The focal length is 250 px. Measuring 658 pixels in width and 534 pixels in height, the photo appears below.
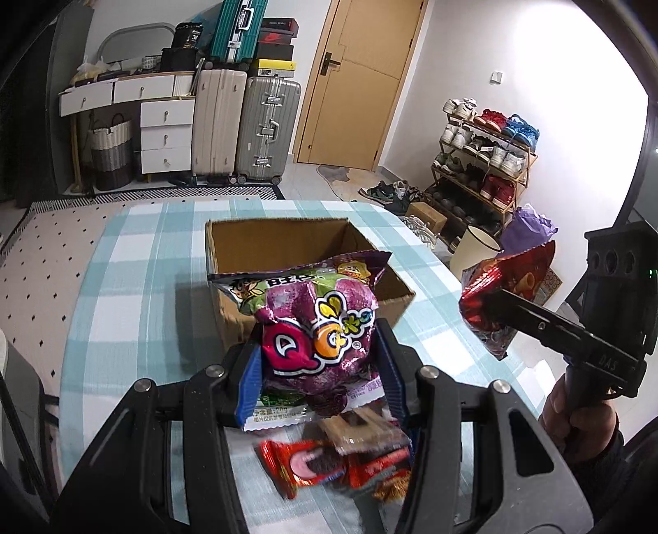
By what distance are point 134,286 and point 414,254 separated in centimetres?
65.1

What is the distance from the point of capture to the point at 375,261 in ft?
0.45

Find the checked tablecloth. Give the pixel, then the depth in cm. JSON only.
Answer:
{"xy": [135, 295], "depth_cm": 33.6}

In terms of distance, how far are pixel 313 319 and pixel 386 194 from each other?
2.45 m

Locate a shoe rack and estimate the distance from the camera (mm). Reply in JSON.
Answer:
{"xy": [485, 151], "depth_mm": 1531}

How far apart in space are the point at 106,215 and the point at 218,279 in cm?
181.9

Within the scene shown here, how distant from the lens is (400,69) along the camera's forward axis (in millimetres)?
2239

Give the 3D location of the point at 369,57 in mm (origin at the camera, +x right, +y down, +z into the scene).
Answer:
(521, -2191, 2063)

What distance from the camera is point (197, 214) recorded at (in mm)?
554

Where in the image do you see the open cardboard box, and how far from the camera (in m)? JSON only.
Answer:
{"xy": [288, 238], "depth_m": 0.407}

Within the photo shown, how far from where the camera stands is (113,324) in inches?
11.04

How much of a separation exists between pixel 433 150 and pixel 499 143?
2.893ft

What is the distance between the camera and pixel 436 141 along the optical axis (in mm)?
2240

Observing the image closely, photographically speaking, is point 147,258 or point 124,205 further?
point 124,205

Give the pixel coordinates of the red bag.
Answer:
(506,284)

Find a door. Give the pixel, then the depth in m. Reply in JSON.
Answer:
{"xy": [358, 81], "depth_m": 2.243}

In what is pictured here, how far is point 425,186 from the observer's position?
2.48 m

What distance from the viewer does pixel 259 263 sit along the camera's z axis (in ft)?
1.35

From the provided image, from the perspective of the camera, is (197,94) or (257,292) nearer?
(257,292)

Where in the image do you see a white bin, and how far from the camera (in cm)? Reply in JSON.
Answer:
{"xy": [473, 251], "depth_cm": 145.8}

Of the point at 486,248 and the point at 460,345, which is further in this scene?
the point at 486,248

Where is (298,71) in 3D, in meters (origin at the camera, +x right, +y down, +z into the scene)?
(-0.227, -1.846, 1.979)

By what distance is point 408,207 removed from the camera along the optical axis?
2283mm
